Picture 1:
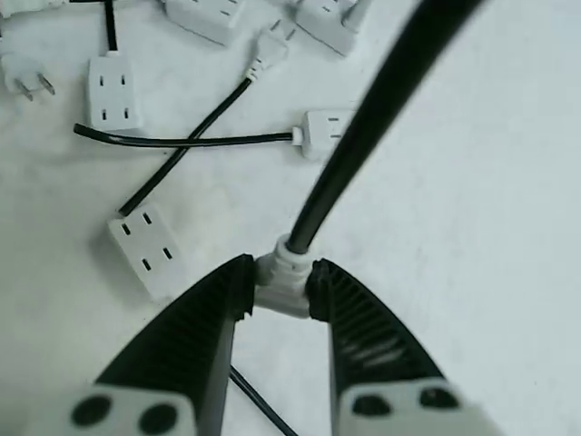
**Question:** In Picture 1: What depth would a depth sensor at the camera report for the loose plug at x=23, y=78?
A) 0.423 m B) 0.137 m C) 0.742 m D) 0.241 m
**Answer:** D

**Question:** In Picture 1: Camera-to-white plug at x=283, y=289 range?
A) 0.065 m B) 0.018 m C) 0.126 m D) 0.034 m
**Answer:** C

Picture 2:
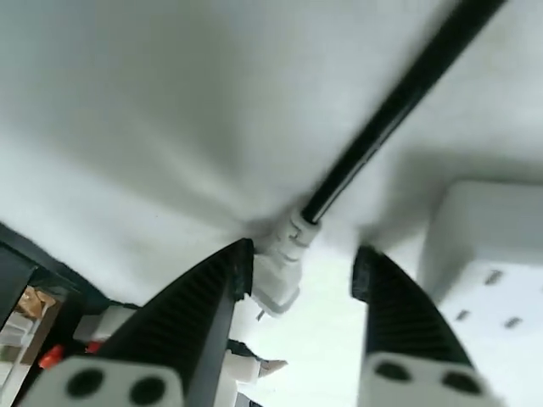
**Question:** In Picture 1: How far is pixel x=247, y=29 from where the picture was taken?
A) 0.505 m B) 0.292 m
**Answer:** B

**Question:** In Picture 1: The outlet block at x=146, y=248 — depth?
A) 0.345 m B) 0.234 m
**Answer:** B

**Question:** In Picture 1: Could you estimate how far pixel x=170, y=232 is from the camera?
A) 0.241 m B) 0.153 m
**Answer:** A

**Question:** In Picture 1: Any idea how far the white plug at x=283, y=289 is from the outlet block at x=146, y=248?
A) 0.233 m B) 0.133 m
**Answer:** B

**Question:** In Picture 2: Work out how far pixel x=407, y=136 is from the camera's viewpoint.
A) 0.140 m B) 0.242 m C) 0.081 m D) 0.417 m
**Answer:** C

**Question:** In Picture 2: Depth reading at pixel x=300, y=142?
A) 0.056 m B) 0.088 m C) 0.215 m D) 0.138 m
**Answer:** B

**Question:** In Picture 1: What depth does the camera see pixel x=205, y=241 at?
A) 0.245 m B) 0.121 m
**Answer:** A

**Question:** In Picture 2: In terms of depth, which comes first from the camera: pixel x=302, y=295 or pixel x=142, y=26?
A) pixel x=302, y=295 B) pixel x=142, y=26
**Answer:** B

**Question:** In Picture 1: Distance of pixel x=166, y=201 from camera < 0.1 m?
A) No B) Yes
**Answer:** A

